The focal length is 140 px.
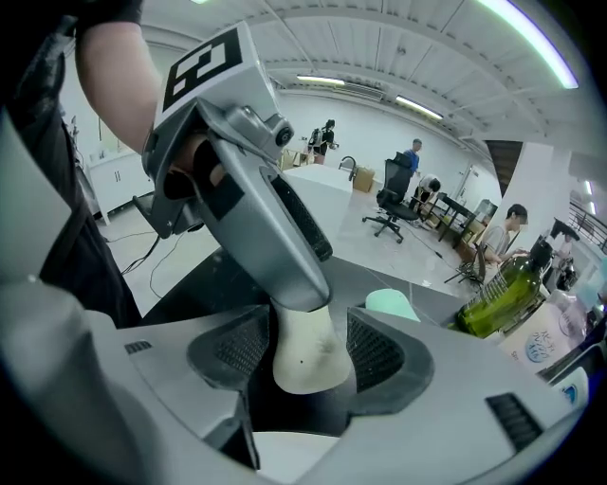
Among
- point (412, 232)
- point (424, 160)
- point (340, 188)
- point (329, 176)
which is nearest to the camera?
point (340, 188)

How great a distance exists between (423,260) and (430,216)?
237.3 centimetres

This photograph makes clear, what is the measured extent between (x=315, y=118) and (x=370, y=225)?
4.069m

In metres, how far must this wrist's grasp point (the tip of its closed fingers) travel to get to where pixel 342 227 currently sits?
1.950

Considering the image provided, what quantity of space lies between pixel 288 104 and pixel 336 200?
487.1 cm

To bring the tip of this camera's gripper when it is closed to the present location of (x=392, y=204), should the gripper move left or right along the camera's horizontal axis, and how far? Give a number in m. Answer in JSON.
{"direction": "right", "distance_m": 1.260}

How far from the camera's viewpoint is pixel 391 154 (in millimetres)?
3684

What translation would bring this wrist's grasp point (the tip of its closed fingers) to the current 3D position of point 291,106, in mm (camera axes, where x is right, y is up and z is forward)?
(-439, 4456, 3737)

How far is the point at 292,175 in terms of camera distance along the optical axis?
4.575 ft

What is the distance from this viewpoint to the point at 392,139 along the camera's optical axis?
11.381 feet

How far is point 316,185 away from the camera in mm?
1366

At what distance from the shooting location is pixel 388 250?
1706 millimetres

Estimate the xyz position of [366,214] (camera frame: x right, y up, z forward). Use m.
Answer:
(1.145, 0.426, 2.542)

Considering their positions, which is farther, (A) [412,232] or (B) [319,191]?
(A) [412,232]

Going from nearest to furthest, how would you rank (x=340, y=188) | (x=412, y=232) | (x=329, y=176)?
(x=340, y=188)
(x=329, y=176)
(x=412, y=232)

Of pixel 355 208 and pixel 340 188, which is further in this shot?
pixel 355 208

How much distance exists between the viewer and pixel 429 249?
1.941 meters

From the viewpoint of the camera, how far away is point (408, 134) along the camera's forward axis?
3.209 meters

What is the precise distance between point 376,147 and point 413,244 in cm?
342.4

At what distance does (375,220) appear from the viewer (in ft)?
7.052

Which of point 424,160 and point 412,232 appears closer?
point 412,232

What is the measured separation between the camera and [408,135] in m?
3.234

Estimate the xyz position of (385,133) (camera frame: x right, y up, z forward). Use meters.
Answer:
(2.429, 3.153, 3.450)

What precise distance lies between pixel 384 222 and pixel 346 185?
3.271 feet

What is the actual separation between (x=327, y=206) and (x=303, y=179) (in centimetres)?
36.6

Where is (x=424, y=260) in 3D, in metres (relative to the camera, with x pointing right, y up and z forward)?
(1.681, -0.320, 1.678)
